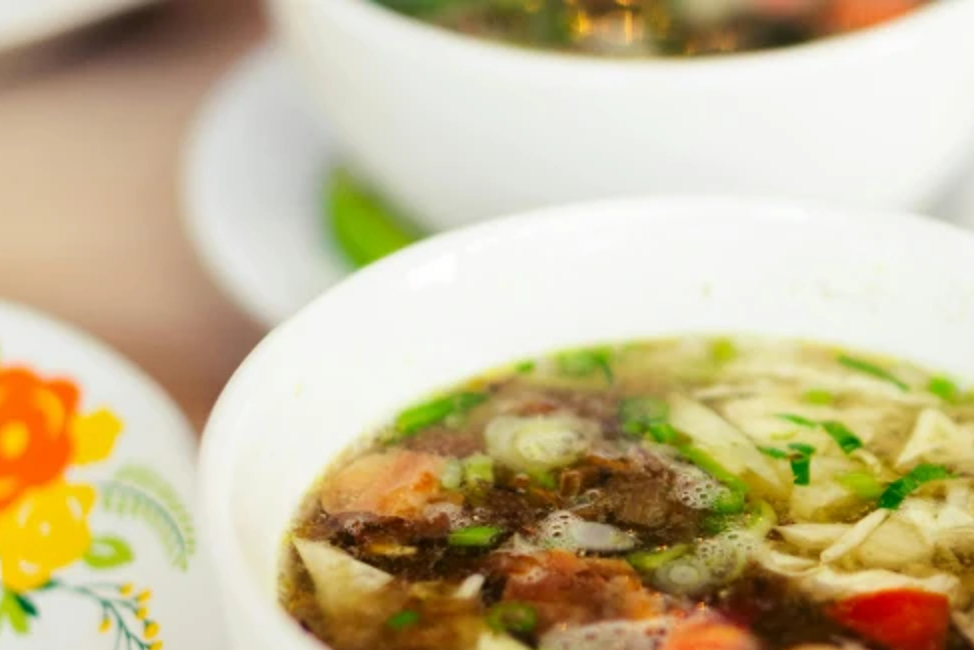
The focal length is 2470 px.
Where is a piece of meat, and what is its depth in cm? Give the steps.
Position in the image: (577, 589)
Edge pixels: (495, 567), (665, 603)
Size in the image = √((665 - 495)² + (603 - 567)²) = 174 px
Physical size ≈ 2.5 cm
Distance = focal length · physical size / size in the image = 2470 · 2.5 / 174 = 35.5 cm
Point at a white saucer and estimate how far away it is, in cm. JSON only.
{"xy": [295, 159], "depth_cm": 54.3}
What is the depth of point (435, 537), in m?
0.372
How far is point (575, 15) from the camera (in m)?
0.504
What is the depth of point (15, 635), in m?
0.408
